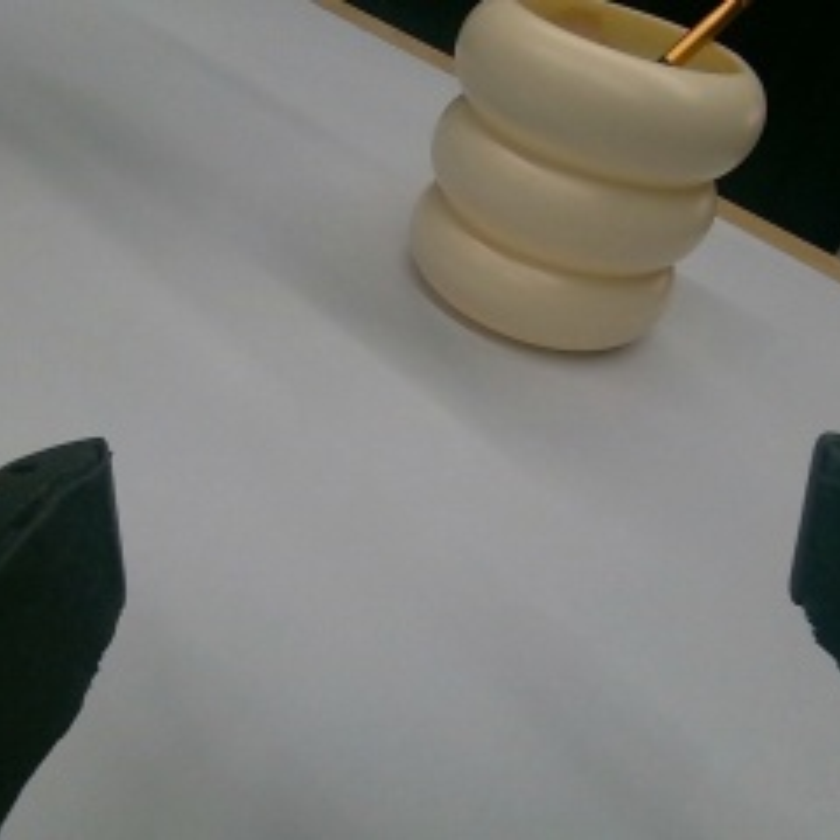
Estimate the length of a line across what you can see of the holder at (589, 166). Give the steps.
True size ≈ 9.7 cm
Edges: (435, 138), (716, 211)
Apparent size = sqrt((716 - 435)^2 + (211 - 138)^2) = 290 px
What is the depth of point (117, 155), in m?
0.32
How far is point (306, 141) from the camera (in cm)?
37.3
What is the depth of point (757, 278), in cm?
37.7
